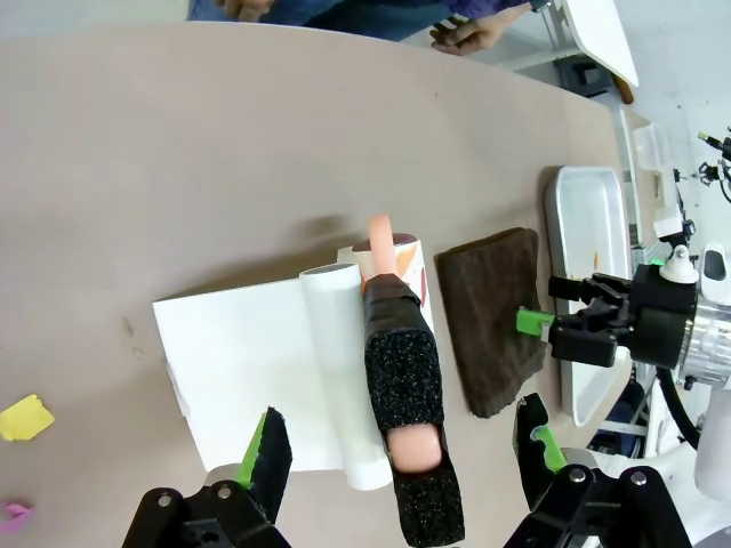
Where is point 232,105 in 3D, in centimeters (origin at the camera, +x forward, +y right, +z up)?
(22.9, -8.1, 10.6)

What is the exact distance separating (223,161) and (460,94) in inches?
9.61

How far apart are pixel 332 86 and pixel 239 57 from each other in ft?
0.236

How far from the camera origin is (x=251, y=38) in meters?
0.233

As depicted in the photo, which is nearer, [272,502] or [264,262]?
[272,502]

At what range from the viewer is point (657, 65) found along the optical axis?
2289mm

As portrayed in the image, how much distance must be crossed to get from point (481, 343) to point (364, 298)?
0.215 m

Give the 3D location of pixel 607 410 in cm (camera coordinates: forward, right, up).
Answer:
(67.0, 45.8, -24.8)

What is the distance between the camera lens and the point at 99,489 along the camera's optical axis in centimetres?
17.9

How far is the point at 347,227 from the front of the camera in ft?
0.930

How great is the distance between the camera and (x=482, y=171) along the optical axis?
381 mm

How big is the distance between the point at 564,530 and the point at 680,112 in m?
3.463

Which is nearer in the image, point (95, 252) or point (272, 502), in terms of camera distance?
point (272, 502)

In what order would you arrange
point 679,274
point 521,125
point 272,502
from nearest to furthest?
point 272,502 → point 679,274 → point 521,125

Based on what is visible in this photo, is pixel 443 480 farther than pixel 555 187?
No

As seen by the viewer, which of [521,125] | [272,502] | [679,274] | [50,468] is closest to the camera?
[272,502]

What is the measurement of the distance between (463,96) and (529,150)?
12.6 cm

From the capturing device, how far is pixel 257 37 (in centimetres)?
23.5

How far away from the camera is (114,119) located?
0.185 m

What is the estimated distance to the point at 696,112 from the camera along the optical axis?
7.162ft

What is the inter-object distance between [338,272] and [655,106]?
344.8 centimetres

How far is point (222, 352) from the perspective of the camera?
20.5cm

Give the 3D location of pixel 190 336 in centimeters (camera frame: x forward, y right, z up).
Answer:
(20.6, -9.3, -3.0)
